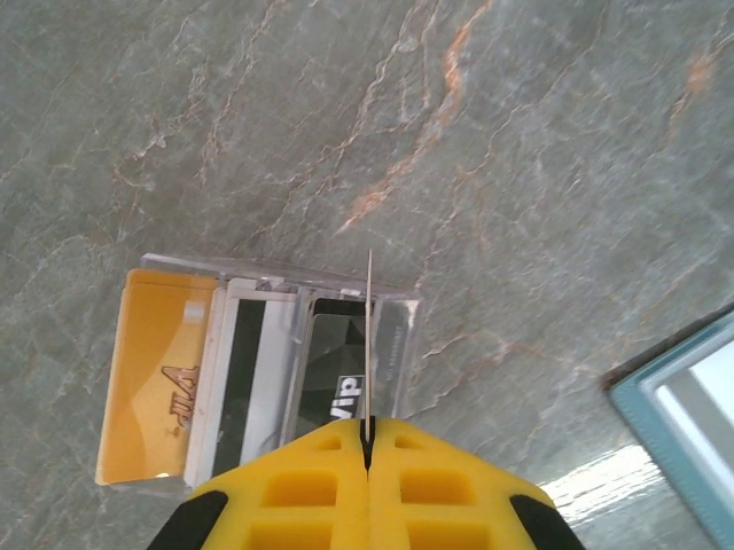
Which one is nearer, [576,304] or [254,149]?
[576,304]

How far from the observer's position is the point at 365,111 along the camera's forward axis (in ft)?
0.766

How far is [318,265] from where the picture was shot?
240 mm

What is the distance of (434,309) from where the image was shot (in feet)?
0.758

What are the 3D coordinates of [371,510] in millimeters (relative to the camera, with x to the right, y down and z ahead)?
(1, 31, 59)

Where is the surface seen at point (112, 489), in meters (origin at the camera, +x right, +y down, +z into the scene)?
(-0.146, 0.126, 0.263)

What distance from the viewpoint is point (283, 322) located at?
0.193 m

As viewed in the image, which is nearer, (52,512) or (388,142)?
(388,142)

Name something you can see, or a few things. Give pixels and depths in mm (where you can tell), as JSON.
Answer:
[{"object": "dark card", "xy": [338, 378], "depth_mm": 201}, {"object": "clear tray", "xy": [275, 275]}, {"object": "orange card", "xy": [155, 378], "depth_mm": 190}, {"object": "grey-white card", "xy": [247, 378], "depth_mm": 192}, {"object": "thin card", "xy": [369, 332]}]

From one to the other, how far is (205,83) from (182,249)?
92 millimetres

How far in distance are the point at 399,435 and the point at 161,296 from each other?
140 millimetres

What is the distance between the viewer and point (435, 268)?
23.0 centimetres

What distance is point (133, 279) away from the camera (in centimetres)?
18.1

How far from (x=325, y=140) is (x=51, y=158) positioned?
166 millimetres

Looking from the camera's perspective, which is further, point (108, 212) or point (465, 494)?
point (108, 212)

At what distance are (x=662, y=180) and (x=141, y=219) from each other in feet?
0.891

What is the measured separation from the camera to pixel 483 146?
22.5cm

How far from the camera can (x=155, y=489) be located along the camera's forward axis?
259mm
